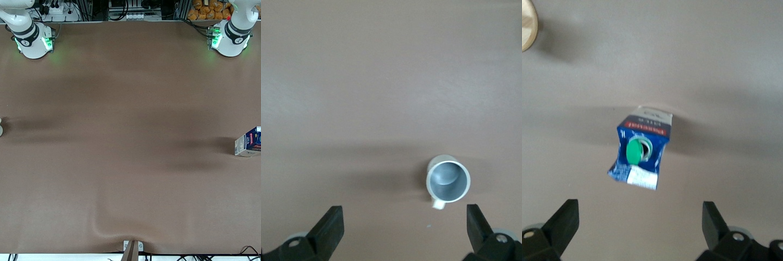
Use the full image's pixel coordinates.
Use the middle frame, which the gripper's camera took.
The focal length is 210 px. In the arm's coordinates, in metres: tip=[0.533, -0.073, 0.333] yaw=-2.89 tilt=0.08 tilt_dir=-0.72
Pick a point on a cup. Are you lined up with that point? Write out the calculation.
Cup: at (448, 180)
Going straight down, the gripper lands at: (419, 149)
Gap right in the picture ≈ 0.066 m
Gap up in the picture ≈ -0.076 m
Picture right, in the arm's axes = (cos(yaw), sin(yaw)) = (cos(-2.89), sin(-2.89)) = (-0.969, -0.249)
Picture up, in the arm's axes = (-sin(yaw), cos(yaw)) = (0.249, -0.969)
Move = gap right × picture right + gap up × picture up = 0.066 × (-0.969, -0.249) + (-0.076) × (0.249, -0.969) = (-0.083, 0.057) m
Goal = tip + move = (0.533, -0.073) + (-0.083, 0.057) = (0.450, -0.016) m
Distance to move = √((-0.083)² + 0.057²) = 0.101 m
Lined up (within 0.02 m)? 0.101 ≥ 0.02, so no
